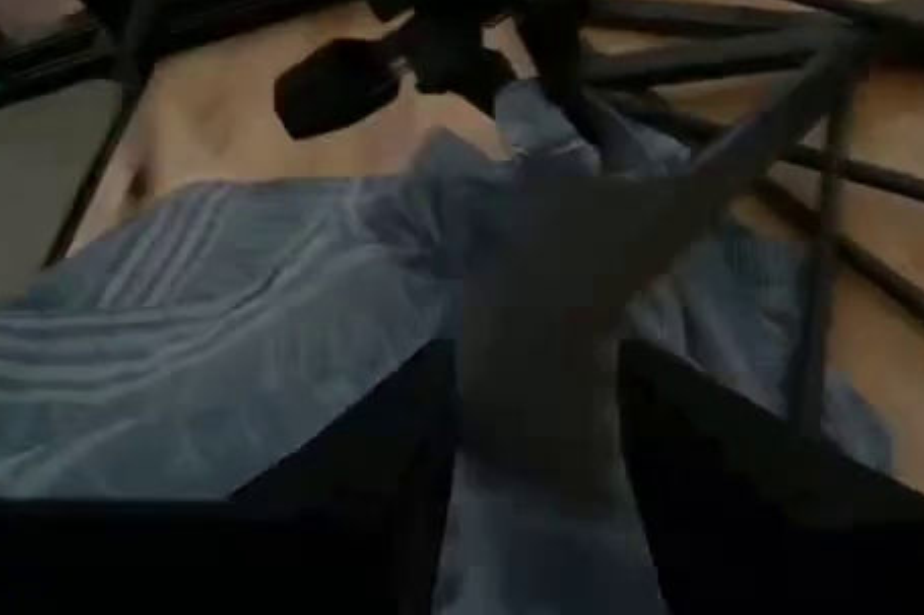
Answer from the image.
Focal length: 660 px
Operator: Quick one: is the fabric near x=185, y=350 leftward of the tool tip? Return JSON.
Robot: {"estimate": true}
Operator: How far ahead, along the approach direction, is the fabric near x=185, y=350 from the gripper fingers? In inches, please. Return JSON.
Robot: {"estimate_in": 8.1}
